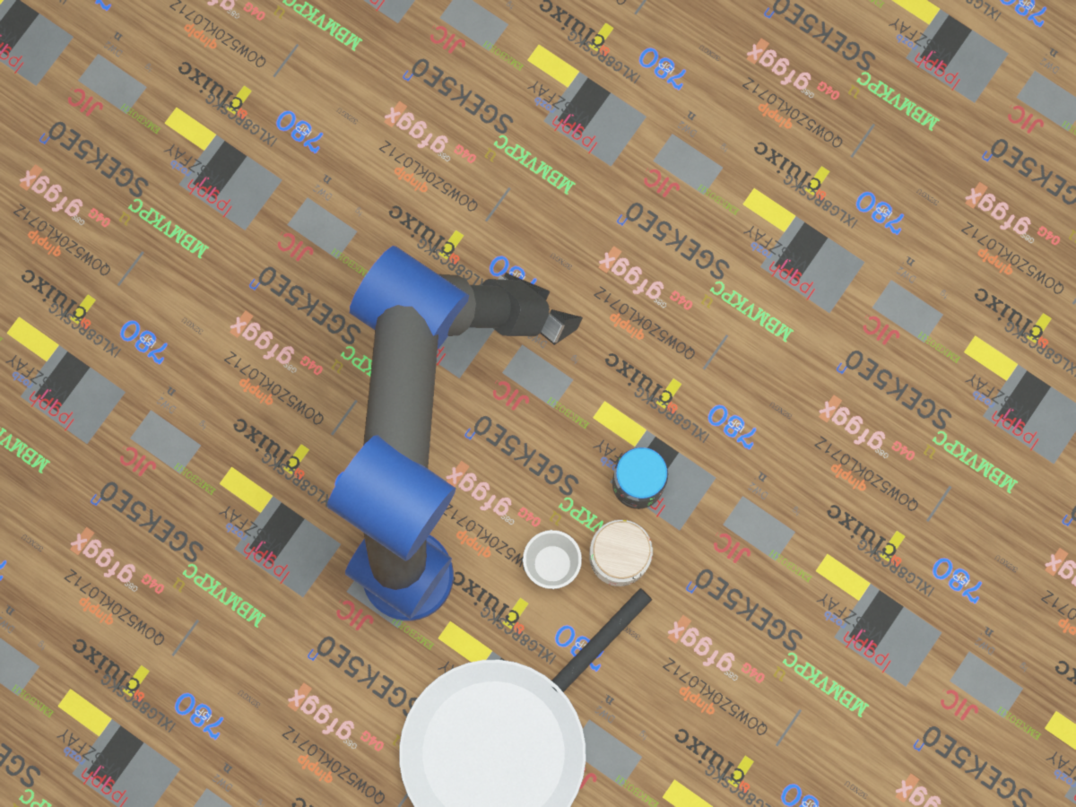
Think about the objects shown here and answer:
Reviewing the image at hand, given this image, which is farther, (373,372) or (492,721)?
(492,721)

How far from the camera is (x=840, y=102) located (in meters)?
2.72

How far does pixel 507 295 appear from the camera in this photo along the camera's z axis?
2.28 m

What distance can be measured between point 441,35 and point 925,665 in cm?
108.1

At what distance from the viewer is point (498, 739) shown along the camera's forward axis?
101.89 inches

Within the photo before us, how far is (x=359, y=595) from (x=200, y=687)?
0.24 meters

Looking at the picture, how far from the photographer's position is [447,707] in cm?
259.5

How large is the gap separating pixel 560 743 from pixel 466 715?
12.9cm

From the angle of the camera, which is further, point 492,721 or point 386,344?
point 492,721

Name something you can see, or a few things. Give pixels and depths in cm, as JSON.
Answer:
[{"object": "pan", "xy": [502, 732], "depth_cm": 258.9}]

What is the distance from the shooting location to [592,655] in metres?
2.55

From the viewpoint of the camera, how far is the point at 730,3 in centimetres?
274.6

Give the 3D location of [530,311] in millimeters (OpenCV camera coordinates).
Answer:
(-9, -106, 2287)

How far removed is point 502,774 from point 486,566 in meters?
0.27

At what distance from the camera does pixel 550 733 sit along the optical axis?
258.9 centimetres

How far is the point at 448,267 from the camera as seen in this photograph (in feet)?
8.83

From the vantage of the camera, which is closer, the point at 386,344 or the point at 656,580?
the point at 386,344

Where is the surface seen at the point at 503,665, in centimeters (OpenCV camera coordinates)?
(-4.5, 34.1, 256.8)
